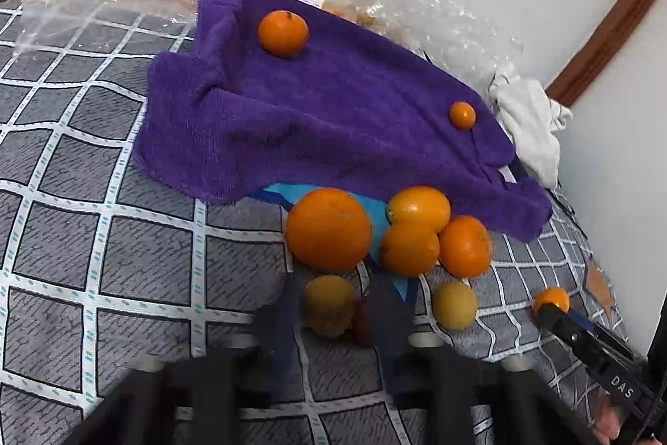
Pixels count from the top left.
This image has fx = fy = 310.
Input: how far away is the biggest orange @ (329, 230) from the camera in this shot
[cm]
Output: Looks like 13.1 cm.
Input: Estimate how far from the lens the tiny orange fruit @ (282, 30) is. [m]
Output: Estimated at 0.216 m.
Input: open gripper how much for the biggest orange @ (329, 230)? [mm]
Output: Around 39 mm across.
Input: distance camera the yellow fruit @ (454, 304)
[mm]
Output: I'd say 150 mm.
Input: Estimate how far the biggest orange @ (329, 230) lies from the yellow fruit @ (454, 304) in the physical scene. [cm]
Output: Estimated: 8.2 cm.
